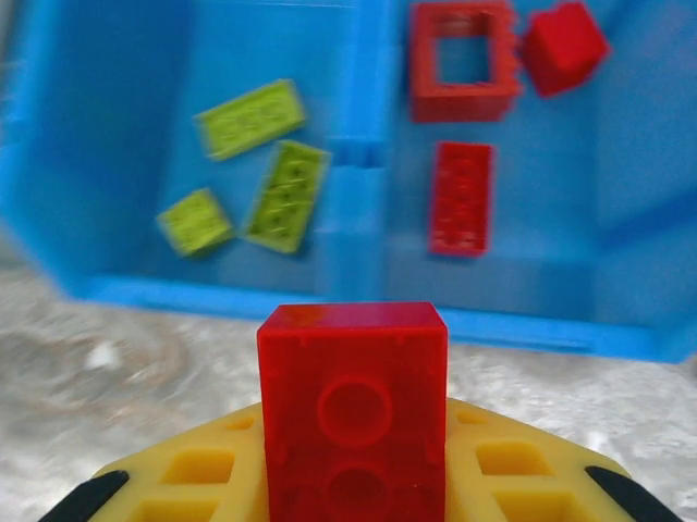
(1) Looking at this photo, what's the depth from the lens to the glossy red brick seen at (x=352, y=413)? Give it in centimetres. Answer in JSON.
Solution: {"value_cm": 6.6}
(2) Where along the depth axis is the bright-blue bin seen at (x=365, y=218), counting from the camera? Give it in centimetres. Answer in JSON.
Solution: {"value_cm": 15.6}
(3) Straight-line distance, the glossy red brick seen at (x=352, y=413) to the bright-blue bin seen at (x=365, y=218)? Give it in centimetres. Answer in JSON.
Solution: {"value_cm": 9.8}
